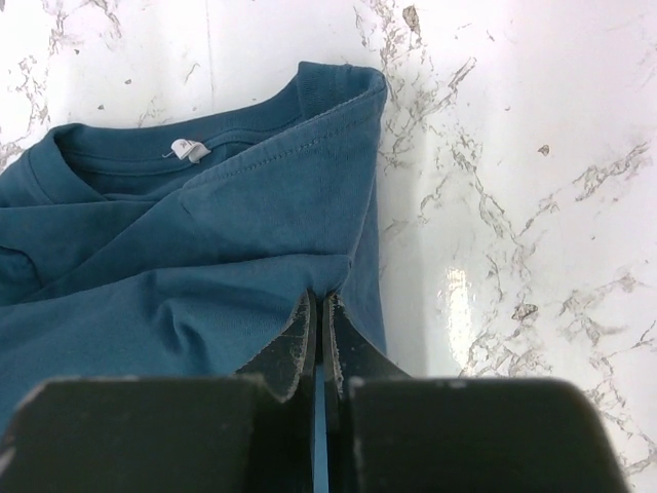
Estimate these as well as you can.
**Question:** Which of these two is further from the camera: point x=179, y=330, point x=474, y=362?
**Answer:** point x=474, y=362

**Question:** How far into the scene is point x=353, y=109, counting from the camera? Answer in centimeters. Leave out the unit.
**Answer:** 15

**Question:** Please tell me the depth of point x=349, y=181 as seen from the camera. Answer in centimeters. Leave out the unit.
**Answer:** 15

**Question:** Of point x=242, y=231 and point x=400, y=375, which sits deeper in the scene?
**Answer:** point x=242, y=231

